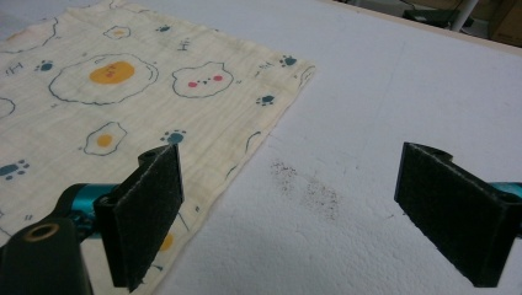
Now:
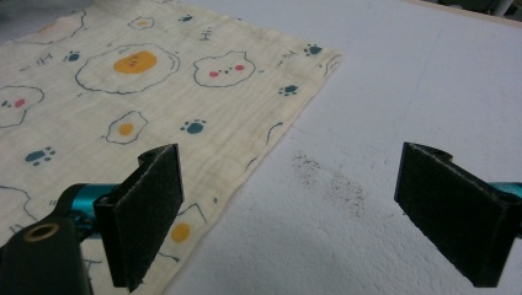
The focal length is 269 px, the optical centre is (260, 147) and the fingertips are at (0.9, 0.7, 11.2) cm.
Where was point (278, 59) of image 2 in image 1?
[256, 70]
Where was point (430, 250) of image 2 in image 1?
[397, 247]
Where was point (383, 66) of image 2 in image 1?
[353, 77]
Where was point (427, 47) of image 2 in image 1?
[393, 59]
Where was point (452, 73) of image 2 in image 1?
[415, 83]
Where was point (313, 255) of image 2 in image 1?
[292, 257]
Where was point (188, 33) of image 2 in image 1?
[166, 44]
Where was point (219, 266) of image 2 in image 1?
[202, 272]
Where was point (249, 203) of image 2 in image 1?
[230, 210]
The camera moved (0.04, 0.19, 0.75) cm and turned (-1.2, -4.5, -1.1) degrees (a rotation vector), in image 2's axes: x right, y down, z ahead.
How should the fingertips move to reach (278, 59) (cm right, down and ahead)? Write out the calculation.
Same point in image 1: (256, 70)
Lens distortion: small
Without the rotation = (256, 70) rotated by (1.2, 4.5, 1.1) degrees = (279, 64)
Disparity in y = 64 − 59 = 5 px, too small to triangulate
Estimated depth ≈ 24.5 cm
Right of the camera = (x − centre x) × depth / focal length = (278 − 260) × 24.5 / 269 = 1.6 cm
Down from the camera = (y − centre y) × depth / focal length = (59 − 147) × 24.5 / 269 = -8.0 cm
From the fingertips = (right, down, depth) − fingertips = (1.6, -8.0, 24.5) − (0.9, 0.7, 11.2) = (0.7, -8.7, 13.3) cm
Between the fingers? no
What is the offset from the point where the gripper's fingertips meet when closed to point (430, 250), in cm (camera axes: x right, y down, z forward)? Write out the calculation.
Same point in image 1: (397, 247)
Lens distortion: small
Without the rotation = (397, 247) rotated by (1.2, 4.5, 1.1) degrees = (422, 248)
Disparity in x = 422 − 430 = -8 px, too small to triangulate
Estimated depth ≈ 13.4 cm
Right of the camera = (x − centre x) × depth / focal length = (430 − 260) × 13.4 / 269 = 8.5 cm
Down from the camera = (y − centre y) × depth / focal length = (250 − 147) × 13.4 / 269 = 5.1 cm
From the fingertips = (right, down, depth) − fingertips = (8.5, 5.1, 13.4) − (0.9, 0.7, 11.2) = (7.6, 4.4, 2.2) cm
Between the fingers? no
